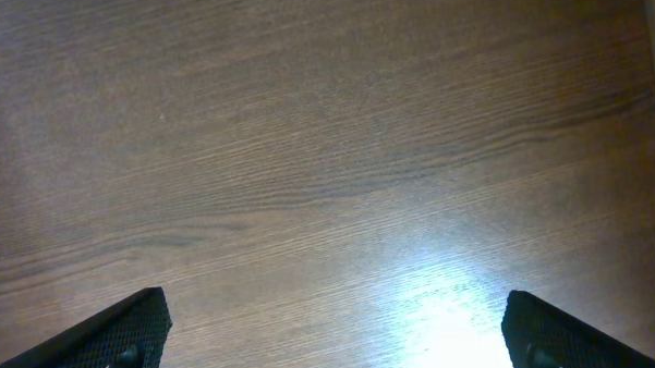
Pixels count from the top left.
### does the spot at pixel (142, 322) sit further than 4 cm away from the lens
Yes.

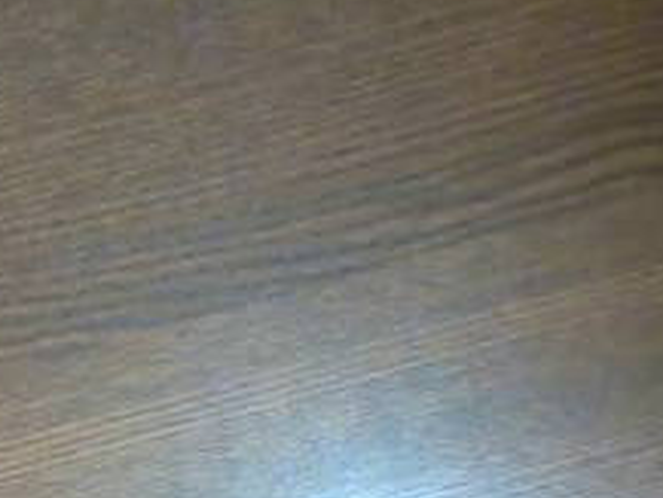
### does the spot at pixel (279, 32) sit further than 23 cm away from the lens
Yes.

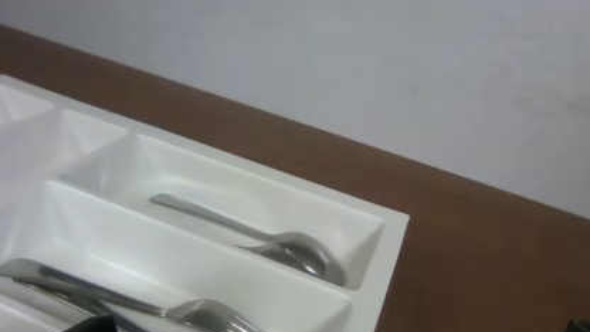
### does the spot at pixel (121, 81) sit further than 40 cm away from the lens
Yes.

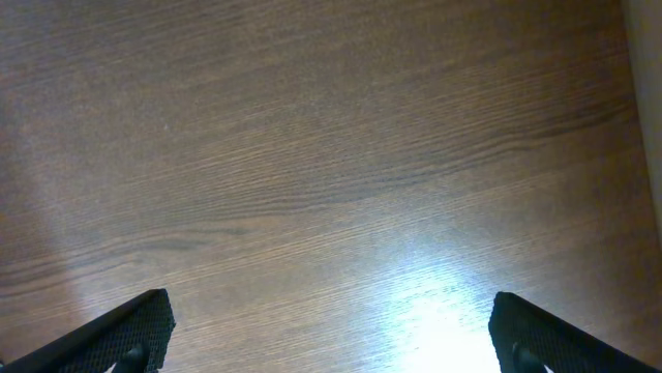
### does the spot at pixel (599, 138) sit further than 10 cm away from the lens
Yes.

